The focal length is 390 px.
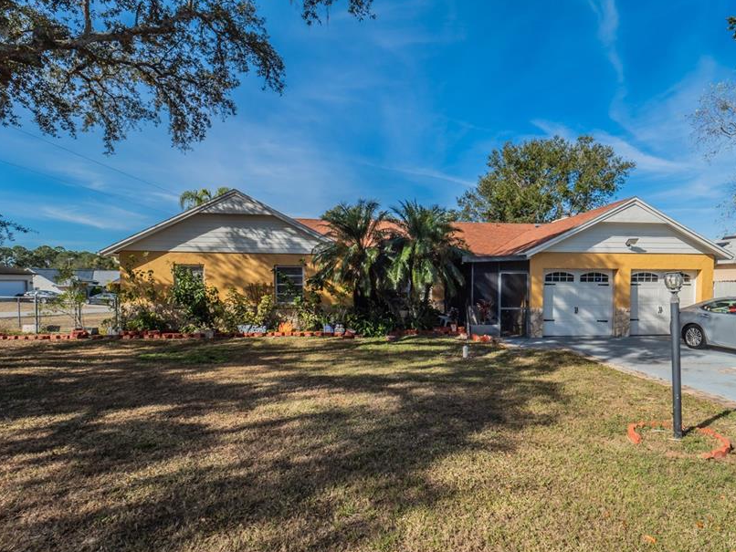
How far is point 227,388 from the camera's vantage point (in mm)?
6919

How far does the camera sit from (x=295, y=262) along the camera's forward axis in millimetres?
13835

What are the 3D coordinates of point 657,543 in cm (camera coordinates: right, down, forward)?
(203, 187, 244)

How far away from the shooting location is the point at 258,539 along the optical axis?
8.92 feet

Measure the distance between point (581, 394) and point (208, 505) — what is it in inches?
217

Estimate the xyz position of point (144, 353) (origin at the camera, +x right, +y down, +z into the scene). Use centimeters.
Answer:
(-561, 201, 1037)

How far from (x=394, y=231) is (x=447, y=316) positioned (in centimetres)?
391

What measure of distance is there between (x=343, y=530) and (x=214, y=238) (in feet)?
40.3

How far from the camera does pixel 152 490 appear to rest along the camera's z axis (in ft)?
11.4

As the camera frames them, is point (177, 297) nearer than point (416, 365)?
No

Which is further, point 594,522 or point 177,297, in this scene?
point 177,297

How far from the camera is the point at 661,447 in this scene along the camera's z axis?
390 cm

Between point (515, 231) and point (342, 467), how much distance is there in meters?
16.6

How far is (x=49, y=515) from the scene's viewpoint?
10.3 ft

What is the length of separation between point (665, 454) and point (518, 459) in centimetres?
159

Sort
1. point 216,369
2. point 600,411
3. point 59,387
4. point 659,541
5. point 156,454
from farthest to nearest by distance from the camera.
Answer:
point 216,369, point 59,387, point 600,411, point 156,454, point 659,541

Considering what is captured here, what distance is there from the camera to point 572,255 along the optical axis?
39.9 feet

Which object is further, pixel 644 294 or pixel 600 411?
pixel 644 294

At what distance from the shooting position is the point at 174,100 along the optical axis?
11.4 m

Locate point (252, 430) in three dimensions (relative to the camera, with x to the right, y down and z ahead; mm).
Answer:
(-1412, 1937, 4893)

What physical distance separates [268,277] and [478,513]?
11.8 m

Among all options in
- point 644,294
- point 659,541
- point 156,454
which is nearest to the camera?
point 659,541

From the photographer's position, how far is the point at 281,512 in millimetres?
3039
